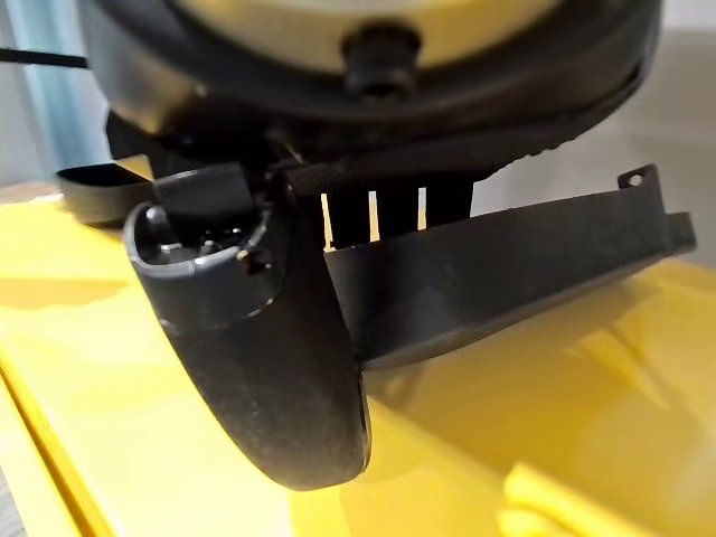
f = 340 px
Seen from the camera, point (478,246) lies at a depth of 9.8 centimetres.
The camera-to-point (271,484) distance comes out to 13.5 centimetres.
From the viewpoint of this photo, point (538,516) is 11.6 centimetres away.
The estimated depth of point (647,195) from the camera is 14.4 centimetres.
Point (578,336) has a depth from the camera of 19.0 centimetres.
